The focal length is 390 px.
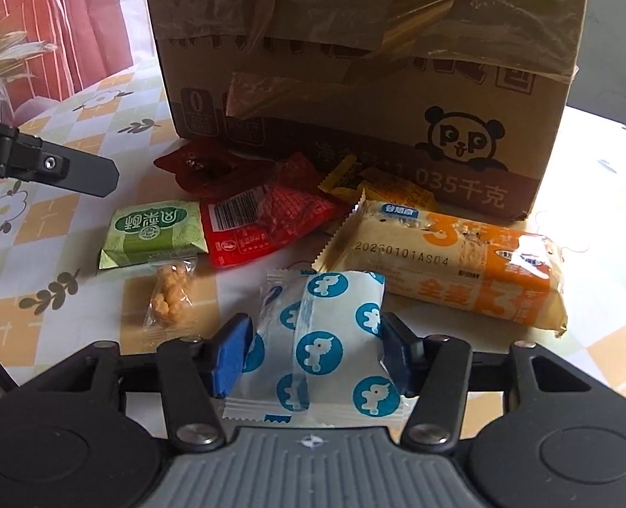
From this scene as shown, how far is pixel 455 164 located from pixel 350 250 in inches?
3.64

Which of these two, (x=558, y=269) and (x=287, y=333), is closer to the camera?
(x=287, y=333)

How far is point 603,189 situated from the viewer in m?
0.247

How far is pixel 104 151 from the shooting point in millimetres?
328

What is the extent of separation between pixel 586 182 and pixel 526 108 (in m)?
0.131

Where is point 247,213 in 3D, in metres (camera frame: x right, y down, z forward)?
(-0.040, -0.024, 0.235)

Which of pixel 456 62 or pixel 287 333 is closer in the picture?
pixel 287 333

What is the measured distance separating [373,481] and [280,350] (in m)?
0.075

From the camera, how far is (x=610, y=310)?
17.1cm

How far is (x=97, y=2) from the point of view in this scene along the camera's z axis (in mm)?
466

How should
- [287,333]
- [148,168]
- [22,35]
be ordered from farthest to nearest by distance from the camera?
[22,35] > [148,168] > [287,333]

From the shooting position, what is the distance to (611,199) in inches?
9.32

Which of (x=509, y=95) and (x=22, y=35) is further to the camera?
(x=22, y=35)

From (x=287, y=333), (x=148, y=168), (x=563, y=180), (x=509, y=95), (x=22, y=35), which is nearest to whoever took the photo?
(x=287, y=333)

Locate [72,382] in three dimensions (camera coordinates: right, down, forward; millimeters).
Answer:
(-52, 29, 71)

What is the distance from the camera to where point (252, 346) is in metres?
0.126

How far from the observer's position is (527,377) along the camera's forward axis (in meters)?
0.072

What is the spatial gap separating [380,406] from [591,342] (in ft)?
0.424

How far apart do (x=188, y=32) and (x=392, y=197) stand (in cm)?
18.7

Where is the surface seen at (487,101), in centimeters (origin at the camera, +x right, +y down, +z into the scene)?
(9.4, -8.0, 18.5)

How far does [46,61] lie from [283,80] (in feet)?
1.643

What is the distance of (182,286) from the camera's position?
0.650 ft

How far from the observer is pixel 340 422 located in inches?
4.40
